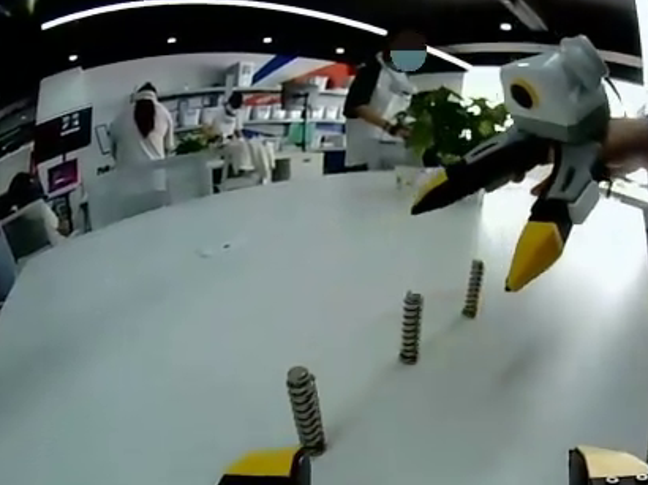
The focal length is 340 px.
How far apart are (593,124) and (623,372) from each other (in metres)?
0.223

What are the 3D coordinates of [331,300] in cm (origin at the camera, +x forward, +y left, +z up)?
(35.3, -0.7, -6.2)

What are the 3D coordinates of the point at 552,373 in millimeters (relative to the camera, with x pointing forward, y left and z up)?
(208, -182, -104)

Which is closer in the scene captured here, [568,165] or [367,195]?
[568,165]

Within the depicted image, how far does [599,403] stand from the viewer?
16.4 cm

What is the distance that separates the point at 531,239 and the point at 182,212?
0.886m

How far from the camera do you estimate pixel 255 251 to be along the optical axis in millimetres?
522

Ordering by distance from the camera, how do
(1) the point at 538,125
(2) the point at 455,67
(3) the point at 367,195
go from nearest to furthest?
(1) the point at 538,125 → (3) the point at 367,195 → (2) the point at 455,67

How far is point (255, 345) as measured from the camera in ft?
0.923

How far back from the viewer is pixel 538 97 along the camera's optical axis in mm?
187

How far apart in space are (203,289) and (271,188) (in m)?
0.758

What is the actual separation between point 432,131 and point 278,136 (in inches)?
126.90

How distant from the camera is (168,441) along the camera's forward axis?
0.581 ft

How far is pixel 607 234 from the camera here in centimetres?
65.8

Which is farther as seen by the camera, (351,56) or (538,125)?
(351,56)

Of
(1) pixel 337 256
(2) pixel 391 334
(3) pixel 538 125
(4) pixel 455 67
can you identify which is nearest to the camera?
(3) pixel 538 125

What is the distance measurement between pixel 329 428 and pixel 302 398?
5.0 centimetres

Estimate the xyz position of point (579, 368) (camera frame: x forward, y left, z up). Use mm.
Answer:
(207, -215, -104)

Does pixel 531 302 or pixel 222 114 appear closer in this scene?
pixel 531 302

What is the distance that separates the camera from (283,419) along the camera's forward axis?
196 millimetres

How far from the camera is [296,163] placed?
9.572 feet

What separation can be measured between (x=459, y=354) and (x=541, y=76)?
0.759 feet

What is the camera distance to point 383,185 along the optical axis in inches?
43.80
